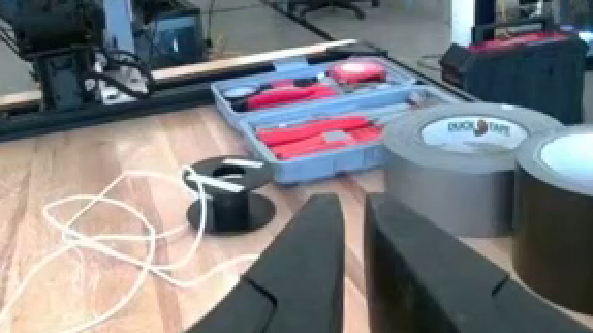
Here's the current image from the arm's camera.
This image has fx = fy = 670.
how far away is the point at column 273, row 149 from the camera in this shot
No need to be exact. Estimated at 23 in.
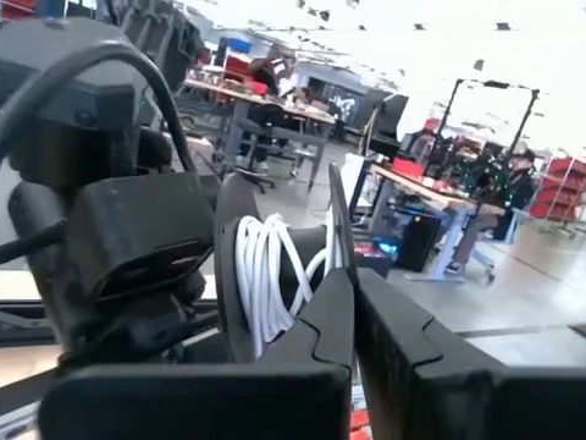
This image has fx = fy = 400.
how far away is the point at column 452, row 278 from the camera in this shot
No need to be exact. Estimated at 144 in.
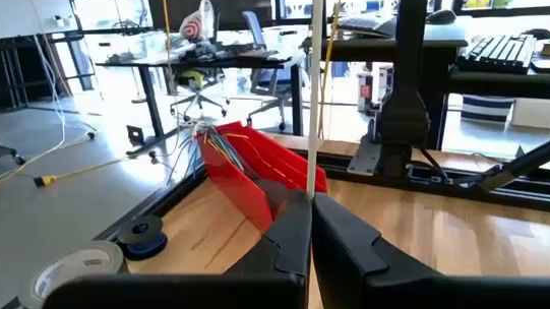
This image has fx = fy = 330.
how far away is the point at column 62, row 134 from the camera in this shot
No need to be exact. Estimated at 111 in.
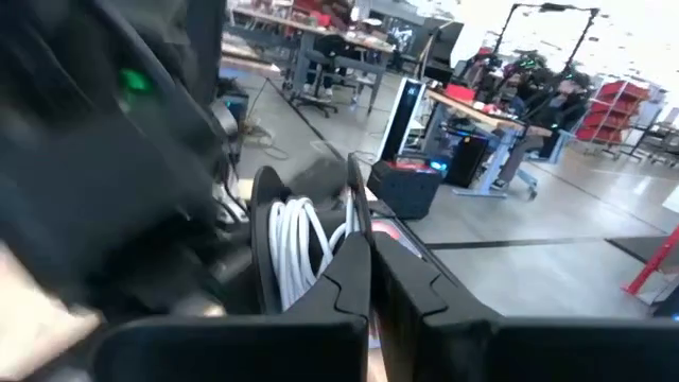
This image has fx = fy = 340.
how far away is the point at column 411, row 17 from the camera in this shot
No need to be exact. Estimated at 192 in.
